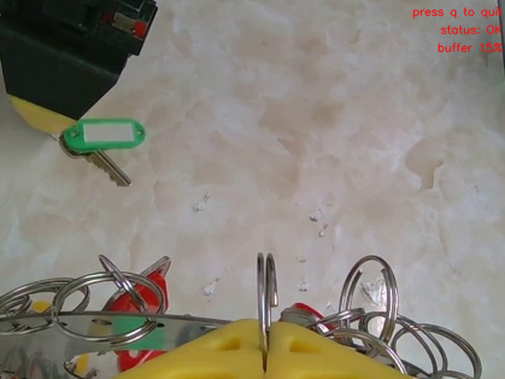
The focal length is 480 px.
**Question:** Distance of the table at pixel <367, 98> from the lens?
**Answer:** 36.0 centimeters

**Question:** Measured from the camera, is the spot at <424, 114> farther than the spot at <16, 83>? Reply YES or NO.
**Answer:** YES

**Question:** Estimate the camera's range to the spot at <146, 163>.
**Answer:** 29.6 centimeters

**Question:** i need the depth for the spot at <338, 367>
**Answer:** 7.3 centimeters

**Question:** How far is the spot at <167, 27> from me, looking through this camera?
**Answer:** 35.7 centimeters

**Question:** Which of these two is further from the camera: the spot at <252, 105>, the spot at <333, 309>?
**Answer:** The spot at <252, 105>

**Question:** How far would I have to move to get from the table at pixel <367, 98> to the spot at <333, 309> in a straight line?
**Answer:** 16.9 centimeters

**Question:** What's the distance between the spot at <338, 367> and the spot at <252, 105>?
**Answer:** 27.7 centimeters

